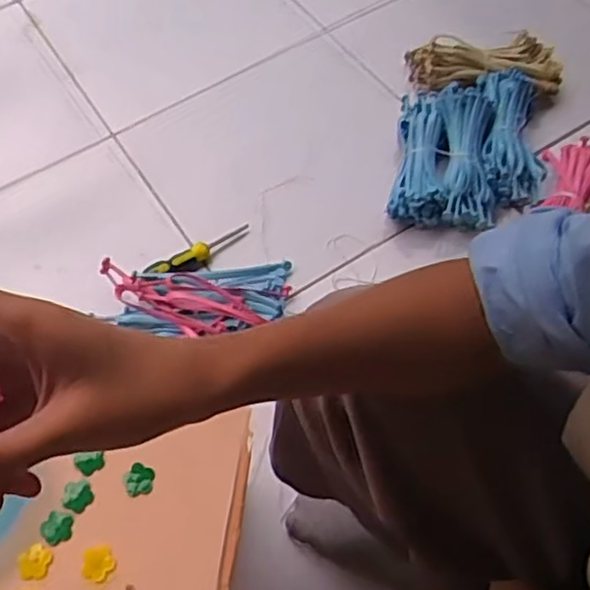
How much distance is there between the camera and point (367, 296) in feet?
1.14

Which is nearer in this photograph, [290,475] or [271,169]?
[290,475]

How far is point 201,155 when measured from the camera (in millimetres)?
1130

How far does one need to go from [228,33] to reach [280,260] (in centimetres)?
64.2

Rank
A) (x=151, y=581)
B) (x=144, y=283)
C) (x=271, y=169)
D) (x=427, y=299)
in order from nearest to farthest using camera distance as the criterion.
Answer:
(x=427, y=299) < (x=151, y=581) < (x=144, y=283) < (x=271, y=169)

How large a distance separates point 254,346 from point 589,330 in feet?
0.54

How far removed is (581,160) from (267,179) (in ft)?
1.71

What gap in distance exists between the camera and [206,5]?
4.112 ft

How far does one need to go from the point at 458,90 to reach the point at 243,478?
640 mm

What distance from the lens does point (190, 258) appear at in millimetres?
869

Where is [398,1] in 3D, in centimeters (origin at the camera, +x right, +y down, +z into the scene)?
(16.5, -46.9, 108.1)

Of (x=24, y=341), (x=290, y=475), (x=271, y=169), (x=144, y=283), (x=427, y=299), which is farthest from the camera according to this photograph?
(x=271, y=169)

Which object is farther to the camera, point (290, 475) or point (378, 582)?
point (378, 582)

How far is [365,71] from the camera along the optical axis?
3.616ft

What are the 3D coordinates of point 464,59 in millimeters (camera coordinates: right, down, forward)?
(241, -335, 961)

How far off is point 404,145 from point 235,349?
708 millimetres

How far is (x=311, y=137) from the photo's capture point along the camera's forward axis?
1.16m

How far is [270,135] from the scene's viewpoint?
1.14 metres

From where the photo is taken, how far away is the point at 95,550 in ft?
1.61

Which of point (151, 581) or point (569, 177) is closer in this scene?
point (151, 581)

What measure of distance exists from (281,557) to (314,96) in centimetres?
72.1

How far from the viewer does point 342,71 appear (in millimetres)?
1091

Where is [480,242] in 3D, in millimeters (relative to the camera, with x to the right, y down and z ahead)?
(102, -29, 373)
